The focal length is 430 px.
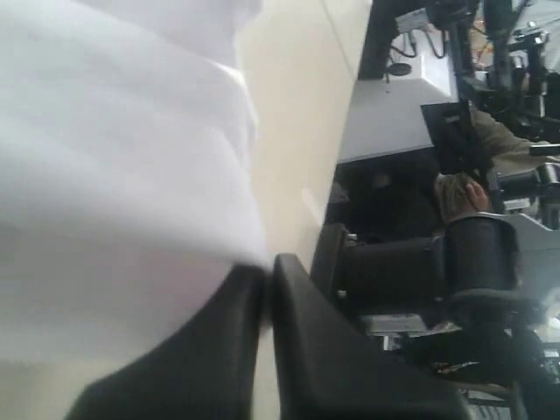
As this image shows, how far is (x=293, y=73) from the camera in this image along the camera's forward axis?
18.88 inches

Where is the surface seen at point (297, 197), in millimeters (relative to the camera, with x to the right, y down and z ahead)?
(20, 7, 433)

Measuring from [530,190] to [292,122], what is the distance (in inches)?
39.65

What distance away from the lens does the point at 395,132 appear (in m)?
1.29

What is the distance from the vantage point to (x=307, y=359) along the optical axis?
0.07m

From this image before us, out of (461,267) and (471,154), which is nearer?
(461,267)

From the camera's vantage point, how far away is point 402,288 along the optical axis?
40.0 centimetres

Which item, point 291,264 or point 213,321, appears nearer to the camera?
point 213,321

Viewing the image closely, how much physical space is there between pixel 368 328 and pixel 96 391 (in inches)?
17.02

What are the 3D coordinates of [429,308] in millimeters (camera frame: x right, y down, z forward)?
(137, 107, 395)

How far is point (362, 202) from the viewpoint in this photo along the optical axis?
5.348 feet

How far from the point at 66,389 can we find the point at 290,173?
0.28 metres

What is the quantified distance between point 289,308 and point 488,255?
338 millimetres

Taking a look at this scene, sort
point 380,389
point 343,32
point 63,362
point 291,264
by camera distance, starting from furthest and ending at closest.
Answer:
point 343,32 > point 63,362 > point 291,264 > point 380,389

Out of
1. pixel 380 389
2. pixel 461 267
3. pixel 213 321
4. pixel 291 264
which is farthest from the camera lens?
pixel 461 267

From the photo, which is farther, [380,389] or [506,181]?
[506,181]

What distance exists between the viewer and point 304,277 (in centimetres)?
10.1

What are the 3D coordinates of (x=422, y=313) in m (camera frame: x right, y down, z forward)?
(0.134, 0.114, 0.403)

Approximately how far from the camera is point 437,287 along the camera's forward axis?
1.268 ft

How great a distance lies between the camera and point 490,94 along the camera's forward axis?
1183 mm

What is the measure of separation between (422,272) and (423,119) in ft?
3.08

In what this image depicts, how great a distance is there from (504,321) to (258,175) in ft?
0.82

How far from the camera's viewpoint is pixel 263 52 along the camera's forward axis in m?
0.42
